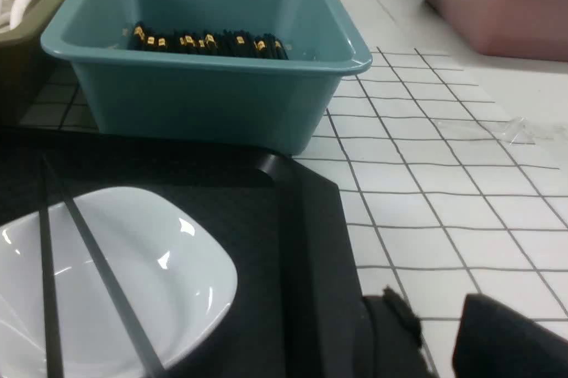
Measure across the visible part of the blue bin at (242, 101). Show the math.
Actual span ≈ 19.3 cm
Opposite edges: (76, 73), (357, 73)
Span in the image = 357 - 76 = 281 px
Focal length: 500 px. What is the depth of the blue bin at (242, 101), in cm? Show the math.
Distance from the camera = focal length · actual span / span in the image = 500 · 19.3 / 281 = 34.3 cm
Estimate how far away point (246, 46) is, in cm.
56.3
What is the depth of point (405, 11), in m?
0.719
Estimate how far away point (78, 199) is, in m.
0.301
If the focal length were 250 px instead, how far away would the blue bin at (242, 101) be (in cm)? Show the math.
Distance from the camera = focal length · actual span / span in the image = 250 · 19.3 / 281 = 17.2 cm
